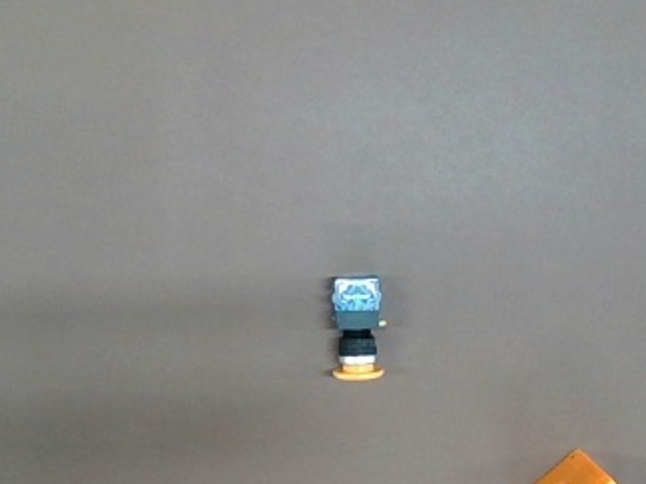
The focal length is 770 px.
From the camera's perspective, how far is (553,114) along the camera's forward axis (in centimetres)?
58.3

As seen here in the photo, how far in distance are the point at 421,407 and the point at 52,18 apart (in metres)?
0.40

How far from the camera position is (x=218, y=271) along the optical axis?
23.20 inches

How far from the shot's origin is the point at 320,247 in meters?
0.59

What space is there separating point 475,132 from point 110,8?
0.28 m

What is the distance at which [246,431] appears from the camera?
1.957 feet

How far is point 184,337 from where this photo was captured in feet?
1.94

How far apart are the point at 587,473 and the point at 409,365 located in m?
0.16

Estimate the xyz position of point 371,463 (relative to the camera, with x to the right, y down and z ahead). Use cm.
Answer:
(3.9, 17.6, 59.9)

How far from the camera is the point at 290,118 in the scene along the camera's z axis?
1.911ft

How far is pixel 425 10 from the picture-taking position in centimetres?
57.8

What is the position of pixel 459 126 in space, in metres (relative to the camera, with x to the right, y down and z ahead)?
(0.102, -0.085, 0.583)

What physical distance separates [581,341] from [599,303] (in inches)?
1.28

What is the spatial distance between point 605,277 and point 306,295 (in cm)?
23.1

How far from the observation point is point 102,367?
593 mm

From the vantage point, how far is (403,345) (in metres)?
0.59

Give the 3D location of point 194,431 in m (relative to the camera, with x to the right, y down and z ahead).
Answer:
(-0.100, 0.149, 0.596)

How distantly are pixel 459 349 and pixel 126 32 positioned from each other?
34.3cm
